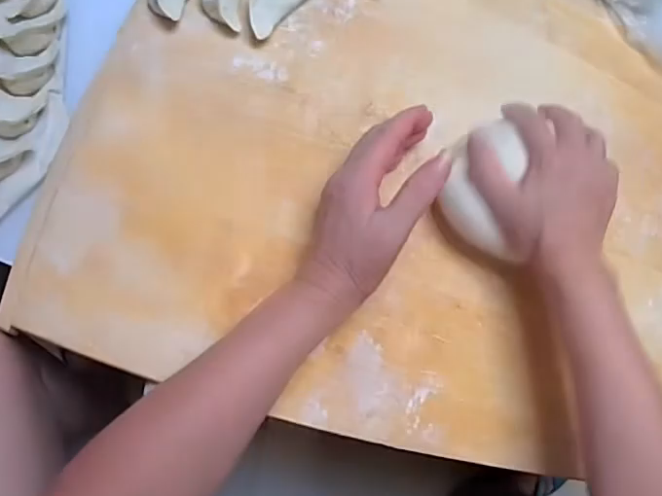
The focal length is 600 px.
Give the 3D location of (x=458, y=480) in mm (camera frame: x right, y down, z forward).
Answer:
(186, 365, 870)

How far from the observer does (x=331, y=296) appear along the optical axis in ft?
1.268

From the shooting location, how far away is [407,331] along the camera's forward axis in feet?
1.441

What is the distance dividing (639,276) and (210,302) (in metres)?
0.379

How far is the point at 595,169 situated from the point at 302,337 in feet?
0.810

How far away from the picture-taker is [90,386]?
21.98 inches

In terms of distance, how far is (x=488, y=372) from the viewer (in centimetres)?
43.9

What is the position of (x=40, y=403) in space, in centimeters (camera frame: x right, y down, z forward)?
(-23.4, 11.7, 42.0)

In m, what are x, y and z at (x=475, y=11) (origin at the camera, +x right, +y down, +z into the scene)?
(0.130, -0.227, 0.527)

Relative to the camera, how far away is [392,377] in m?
0.427

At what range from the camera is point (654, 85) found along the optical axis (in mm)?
554

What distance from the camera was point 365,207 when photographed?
377 millimetres

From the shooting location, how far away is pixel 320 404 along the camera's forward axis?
1.353 feet

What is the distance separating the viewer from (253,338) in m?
0.362

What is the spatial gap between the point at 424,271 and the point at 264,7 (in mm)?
248
